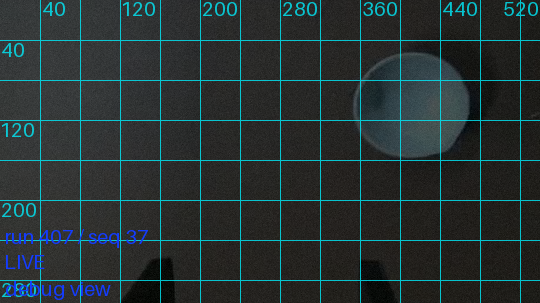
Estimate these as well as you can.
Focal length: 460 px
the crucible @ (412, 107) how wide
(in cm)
6.7 centimeters
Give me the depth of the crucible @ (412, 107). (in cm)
28.2 centimeters
